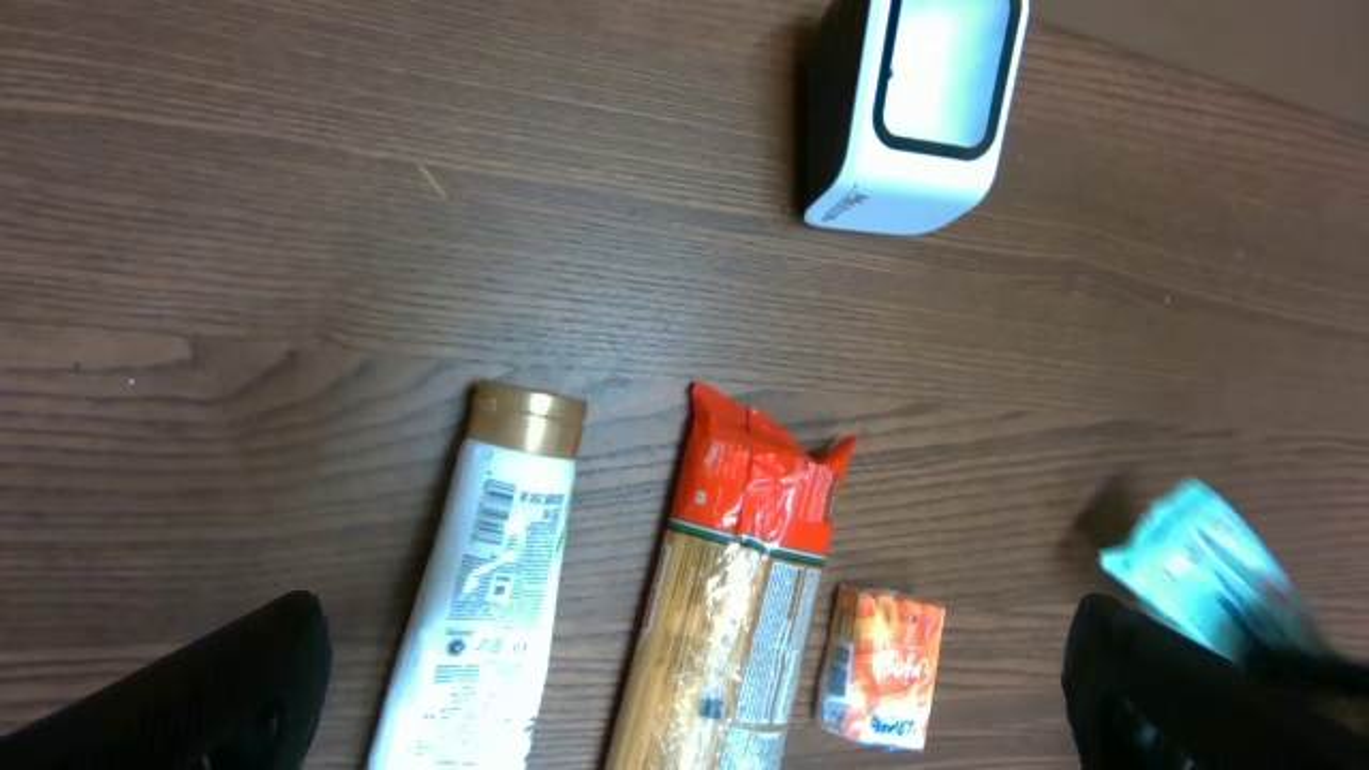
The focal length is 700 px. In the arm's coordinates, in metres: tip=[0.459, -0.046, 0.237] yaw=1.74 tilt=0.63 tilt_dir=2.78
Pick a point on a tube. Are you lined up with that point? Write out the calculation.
Tube: at (467, 681)
Where the gripper would land if lowered vertically: (511, 506)
Error right in the picture ~ -0.014 m
Error up in the picture ~ -0.073 m
Picture right, in the arm's axes = (cos(yaw), sin(yaw)) = (cos(1.74), sin(1.74)) = (-0.168, 0.986)
Picture up, in the arm's axes = (-sin(yaw), cos(yaw)) = (-0.986, -0.168)
Move = error right * picture right + error up * picture up = -0.014 * (-0.168, 0.986) + (-0.073) * (-0.986, -0.168) = (0.074, -0.002) m
Goal = tip + move = (0.459, -0.046) + (0.074, -0.002) = (0.533, -0.048) m
Distance to move = sqrt(0.074**2 + (-0.002)**2) = 0.074 m
Lined up (within 0.02 m)? 0.074 >= 0.02, so no
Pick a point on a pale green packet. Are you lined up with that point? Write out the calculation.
Pale green packet: at (1181, 565)
Where the gripper would land if lowered vertically: (511, 506)
Error right in the picture ~ 0.366 m
Error up in the picture ~ -0.039 m
Picture right, in the arm's axes = (cos(yaw), sin(yaw)) = (cos(1.74), sin(1.74)) = (-0.168, 0.986)
Picture up, in the arm's axes = (-sin(yaw), cos(yaw)) = (-0.986, -0.168)
Move = error right * picture right + error up * picture up = 0.366 * (-0.168, 0.986) + (-0.039) * (-0.986, -0.168) = (-0.023, 0.367) m
Goal = tip + move = (0.459, -0.046) + (-0.023, 0.367) = (0.436, 0.321) m
Distance to move = sqrt((-0.023)**2 + 0.367**2) = 0.368 m
Lined up (within 0.02 m)? 0.368 >= 0.02, so no
